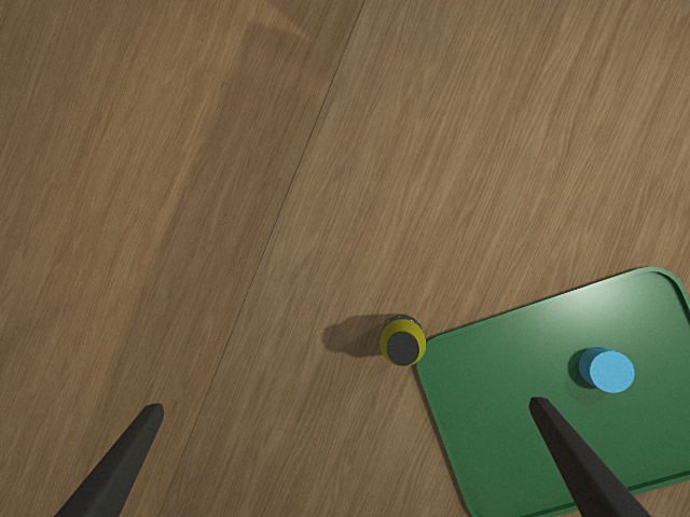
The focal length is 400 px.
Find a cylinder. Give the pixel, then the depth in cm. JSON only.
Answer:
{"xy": [606, 369], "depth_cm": 41.2}

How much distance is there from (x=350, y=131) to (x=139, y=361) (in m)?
1.184

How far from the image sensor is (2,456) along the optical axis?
54.14 inches

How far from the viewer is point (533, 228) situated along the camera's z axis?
456 millimetres

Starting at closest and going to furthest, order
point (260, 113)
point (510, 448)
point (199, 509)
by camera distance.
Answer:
point (510, 448), point (199, 509), point (260, 113)

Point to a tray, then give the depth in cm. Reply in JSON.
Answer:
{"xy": [543, 361], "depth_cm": 44.6}

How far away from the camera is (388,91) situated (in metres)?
0.486

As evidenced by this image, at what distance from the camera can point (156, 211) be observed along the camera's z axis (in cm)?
133.1

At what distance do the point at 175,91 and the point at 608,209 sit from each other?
4.406 feet

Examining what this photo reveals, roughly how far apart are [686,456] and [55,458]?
5.549ft

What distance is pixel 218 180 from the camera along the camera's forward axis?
1305 mm

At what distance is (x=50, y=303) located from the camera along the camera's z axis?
54.07 inches

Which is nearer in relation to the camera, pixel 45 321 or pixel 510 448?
pixel 510 448

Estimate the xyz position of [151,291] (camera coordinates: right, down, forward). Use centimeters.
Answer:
(-64.1, 10.9, 132.3)

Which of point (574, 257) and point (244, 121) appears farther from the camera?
point (244, 121)

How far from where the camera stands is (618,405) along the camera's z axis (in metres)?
0.434

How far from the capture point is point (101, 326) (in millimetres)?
1343

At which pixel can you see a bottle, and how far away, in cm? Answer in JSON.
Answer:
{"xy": [402, 340], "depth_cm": 36.6}

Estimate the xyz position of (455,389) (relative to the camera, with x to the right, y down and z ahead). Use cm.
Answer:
(12.7, 15.0, 45.8)

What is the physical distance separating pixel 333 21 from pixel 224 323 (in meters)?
1.029
